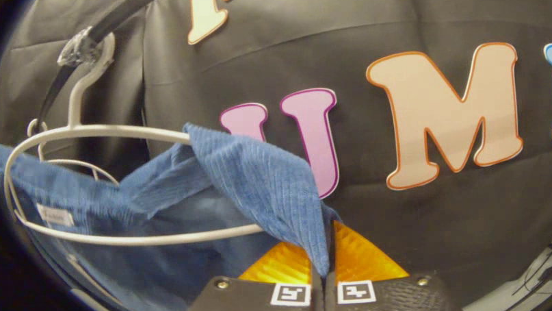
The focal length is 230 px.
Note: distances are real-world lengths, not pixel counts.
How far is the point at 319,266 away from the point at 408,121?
36.3 cm

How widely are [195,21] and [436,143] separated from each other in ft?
2.40

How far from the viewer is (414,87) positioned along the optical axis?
31.8 centimetres

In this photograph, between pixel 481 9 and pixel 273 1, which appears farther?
pixel 273 1

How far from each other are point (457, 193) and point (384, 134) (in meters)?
0.23

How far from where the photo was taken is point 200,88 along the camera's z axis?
0.56 metres

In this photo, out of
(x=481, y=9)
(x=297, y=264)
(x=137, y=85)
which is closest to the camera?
(x=297, y=264)

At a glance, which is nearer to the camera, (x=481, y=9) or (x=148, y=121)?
(x=481, y=9)

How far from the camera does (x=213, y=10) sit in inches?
18.99

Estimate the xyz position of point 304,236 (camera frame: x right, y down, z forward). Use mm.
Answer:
(13, 48, 107)

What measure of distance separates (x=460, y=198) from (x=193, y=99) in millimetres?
733

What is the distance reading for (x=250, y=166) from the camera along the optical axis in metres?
0.13

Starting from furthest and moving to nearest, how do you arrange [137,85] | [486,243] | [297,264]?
1. [137,85]
2. [486,243]
3. [297,264]

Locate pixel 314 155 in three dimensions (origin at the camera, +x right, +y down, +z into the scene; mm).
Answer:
(84, 0, 467)

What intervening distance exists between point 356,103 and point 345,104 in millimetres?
21

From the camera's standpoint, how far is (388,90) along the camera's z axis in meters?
0.34

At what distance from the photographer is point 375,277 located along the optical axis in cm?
7.6

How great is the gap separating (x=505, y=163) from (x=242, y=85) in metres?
0.65

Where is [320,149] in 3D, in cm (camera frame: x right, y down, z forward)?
(9.4, -1.3, 45.7)

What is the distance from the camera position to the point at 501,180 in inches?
11.36

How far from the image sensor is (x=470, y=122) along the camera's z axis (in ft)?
0.95

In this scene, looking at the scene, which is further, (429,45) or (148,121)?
(148,121)

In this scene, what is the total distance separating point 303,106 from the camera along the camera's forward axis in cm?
43.9
